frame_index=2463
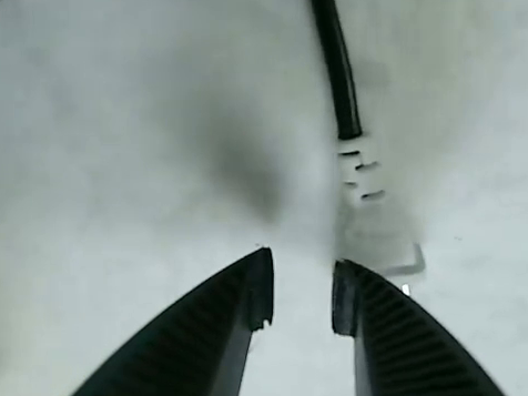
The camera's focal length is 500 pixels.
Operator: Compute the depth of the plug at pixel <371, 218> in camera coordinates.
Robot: 12.9 cm
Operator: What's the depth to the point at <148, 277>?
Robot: 14.4 cm
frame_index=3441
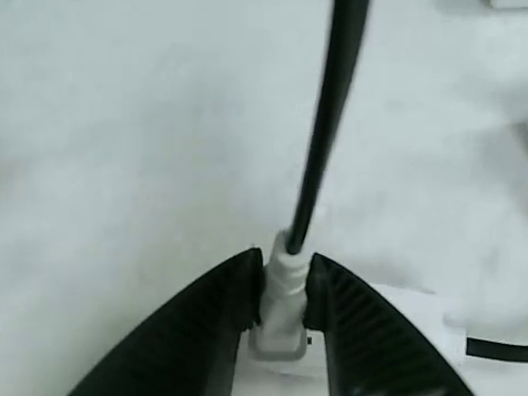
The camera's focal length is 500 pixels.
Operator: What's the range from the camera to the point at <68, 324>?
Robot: 18.2 cm
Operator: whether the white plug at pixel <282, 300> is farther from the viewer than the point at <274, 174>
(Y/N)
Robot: N
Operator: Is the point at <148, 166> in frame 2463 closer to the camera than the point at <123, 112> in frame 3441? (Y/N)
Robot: Y
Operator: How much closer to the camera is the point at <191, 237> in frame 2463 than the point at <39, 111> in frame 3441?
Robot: 9.7 cm
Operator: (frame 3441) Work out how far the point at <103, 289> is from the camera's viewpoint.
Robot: 18.6 cm
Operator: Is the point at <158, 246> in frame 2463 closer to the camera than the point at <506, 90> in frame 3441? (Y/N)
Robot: Y
